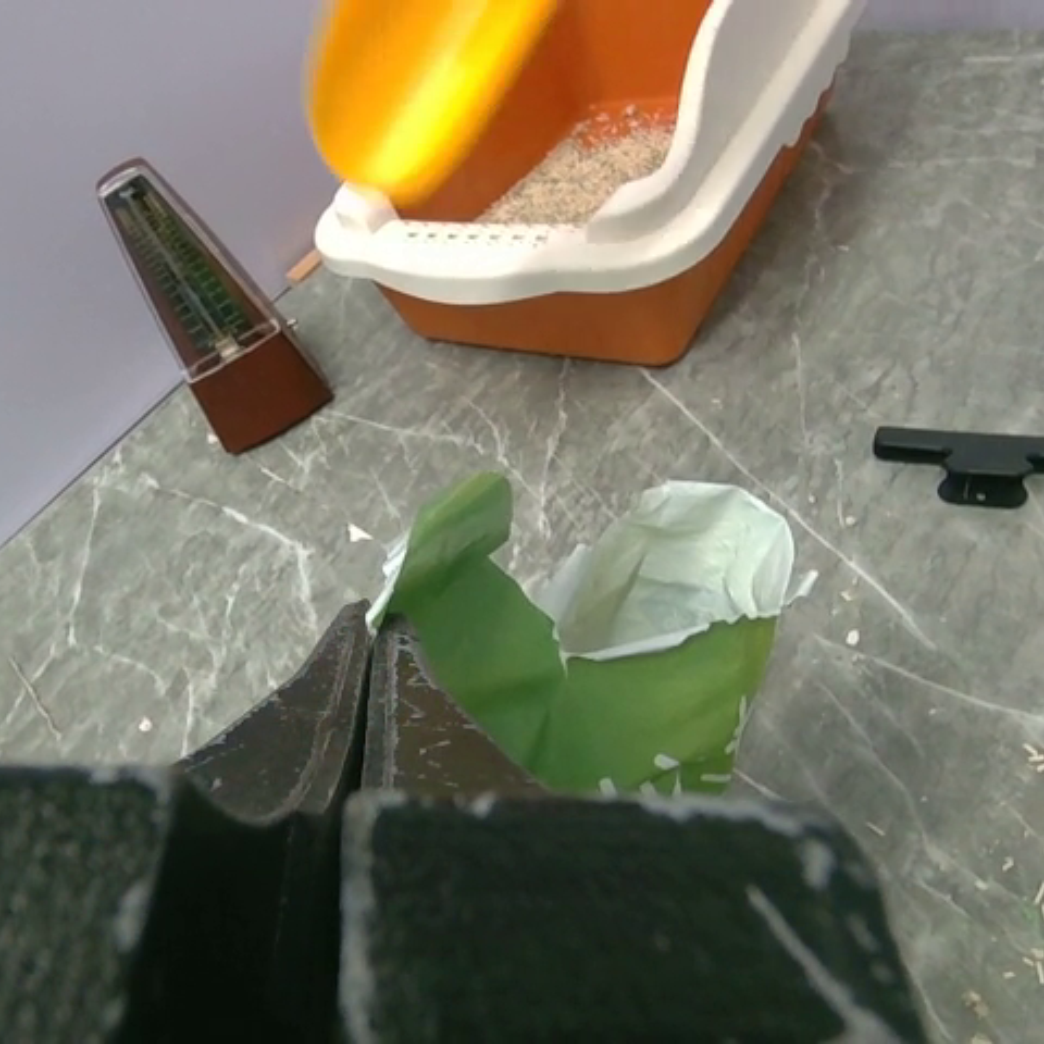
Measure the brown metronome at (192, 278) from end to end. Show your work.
Real size ≈ 21.0 cm
Edge pixels: (124, 164), (284, 431)
Size in the image = √((284 - 124)² + (431 - 164)²) = 311 px
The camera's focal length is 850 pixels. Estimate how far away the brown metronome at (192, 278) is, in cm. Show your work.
Distance from the camera = focal length × real size / size in the image = 850 × 21.0 / 311 = 57.4 cm
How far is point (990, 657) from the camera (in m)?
0.363
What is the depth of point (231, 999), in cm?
5.0
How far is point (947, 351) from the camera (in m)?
0.469
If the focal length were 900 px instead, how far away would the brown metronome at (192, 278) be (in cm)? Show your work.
Distance from the camera = focal length × real size / size in the image = 900 × 21.0 / 311 = 60.8 cm
